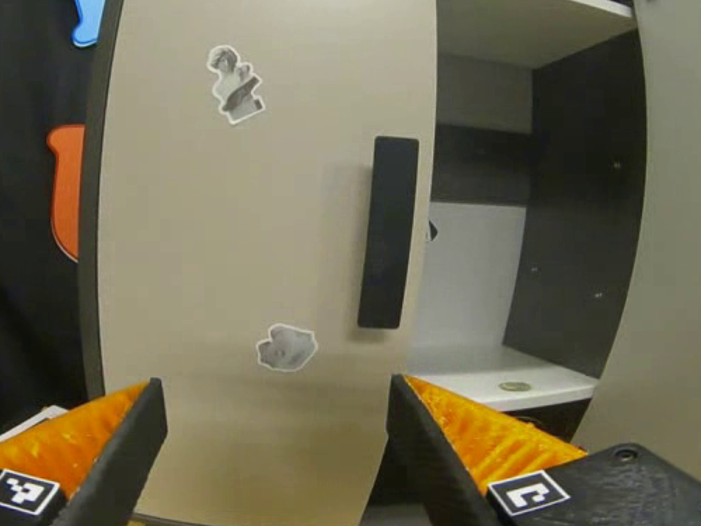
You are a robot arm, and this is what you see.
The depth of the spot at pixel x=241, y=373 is 13.7 inches.
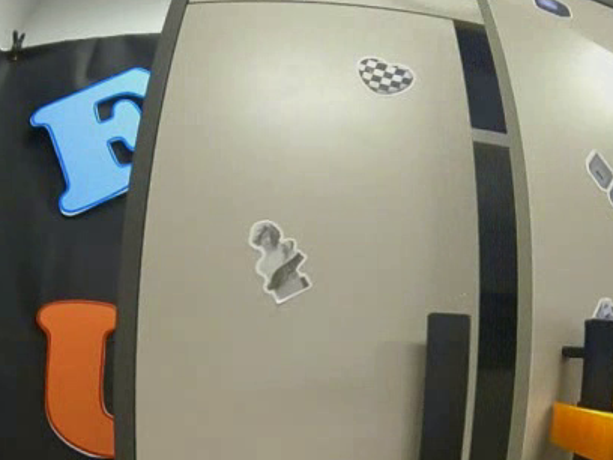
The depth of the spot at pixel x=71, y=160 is 32.5 inches.
